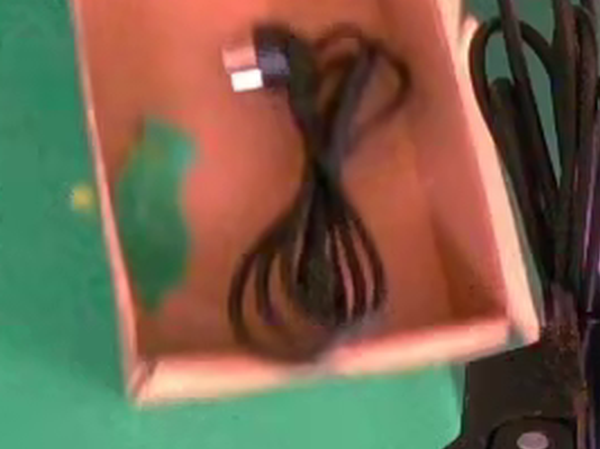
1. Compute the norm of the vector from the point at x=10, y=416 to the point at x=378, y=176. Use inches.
8.7
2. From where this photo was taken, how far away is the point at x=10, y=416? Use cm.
44.7
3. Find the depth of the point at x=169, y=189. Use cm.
50.5
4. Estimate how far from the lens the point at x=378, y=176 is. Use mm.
547
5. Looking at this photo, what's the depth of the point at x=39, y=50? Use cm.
51.8
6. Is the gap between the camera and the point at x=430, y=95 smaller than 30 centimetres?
No.
